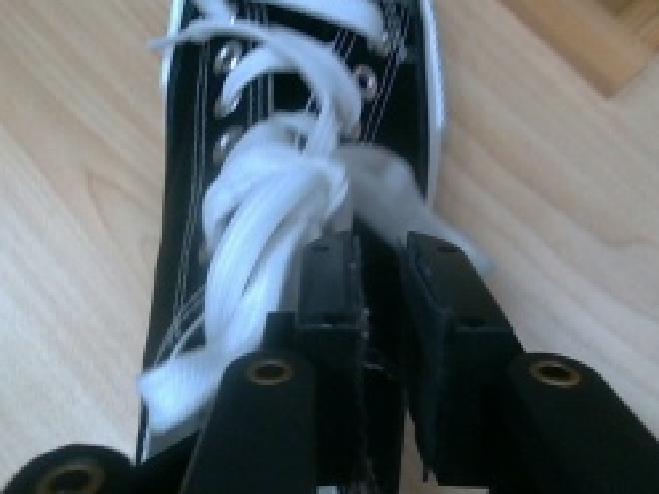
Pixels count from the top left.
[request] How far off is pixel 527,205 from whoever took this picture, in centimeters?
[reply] 21.0cm
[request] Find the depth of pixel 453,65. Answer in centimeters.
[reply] 22.1cm
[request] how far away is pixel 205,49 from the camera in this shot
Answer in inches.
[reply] 6.3in
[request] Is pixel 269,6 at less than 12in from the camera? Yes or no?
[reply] yes
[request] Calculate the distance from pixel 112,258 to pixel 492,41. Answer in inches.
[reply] 6.4in
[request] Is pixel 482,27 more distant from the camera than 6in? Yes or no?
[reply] yes
